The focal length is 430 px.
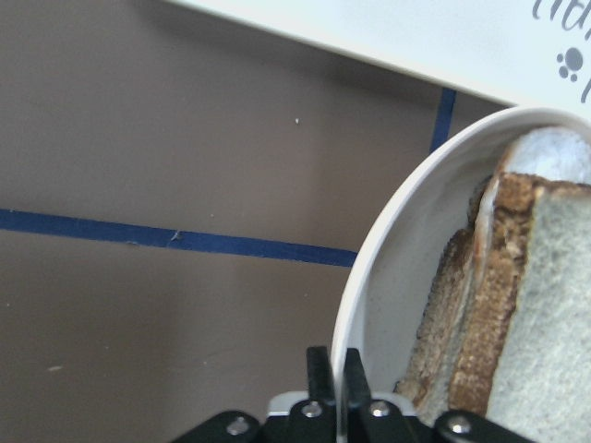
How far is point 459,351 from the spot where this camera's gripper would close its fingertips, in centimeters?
5.0

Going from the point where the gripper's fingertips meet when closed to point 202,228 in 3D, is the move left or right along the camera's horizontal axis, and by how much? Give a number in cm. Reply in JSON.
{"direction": "left", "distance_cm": 6.4}

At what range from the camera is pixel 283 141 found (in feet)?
0.771

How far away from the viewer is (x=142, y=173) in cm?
22.1

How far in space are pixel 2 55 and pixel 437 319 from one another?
22.7 cm

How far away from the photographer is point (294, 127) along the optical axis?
9.25 inches

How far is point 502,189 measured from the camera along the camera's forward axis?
0.531 feet

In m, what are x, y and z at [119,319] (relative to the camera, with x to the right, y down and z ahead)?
(-0.096, 0.052, 0.230)

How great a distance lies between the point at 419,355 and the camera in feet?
0.572

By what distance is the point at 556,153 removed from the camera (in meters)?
0.182

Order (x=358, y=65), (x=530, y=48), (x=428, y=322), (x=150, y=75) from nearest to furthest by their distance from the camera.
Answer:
(x=428, y=322) < (x=150, y=75) < (x=358, y=65) < (x=530, y=48)

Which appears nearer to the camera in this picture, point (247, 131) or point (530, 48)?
point (247, 131)

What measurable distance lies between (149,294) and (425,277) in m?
0.144

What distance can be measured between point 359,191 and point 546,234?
4.31 inches

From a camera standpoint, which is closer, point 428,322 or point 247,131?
point 428,322

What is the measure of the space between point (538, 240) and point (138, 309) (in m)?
0.195

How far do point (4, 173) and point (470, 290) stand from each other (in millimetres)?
217

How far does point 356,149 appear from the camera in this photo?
0.807 feet

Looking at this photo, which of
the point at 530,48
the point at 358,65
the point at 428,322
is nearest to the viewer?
the point at 428,322

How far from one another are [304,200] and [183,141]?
0.239 ft

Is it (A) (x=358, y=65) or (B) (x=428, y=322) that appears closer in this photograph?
(B) (x=428, y=322)

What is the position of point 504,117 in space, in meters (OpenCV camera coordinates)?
(0.084, -0.043, 0.173)

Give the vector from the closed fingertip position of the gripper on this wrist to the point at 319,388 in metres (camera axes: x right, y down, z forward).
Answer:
(-0.006, -0.008, -0.032)

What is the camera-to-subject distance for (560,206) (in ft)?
0.525

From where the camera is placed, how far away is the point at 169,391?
244 millimetres

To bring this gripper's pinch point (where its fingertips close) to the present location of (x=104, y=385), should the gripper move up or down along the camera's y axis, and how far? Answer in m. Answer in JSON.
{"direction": "down", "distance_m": 0.031}

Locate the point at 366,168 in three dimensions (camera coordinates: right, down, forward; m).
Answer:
(0.040, -0.032, 0.249)
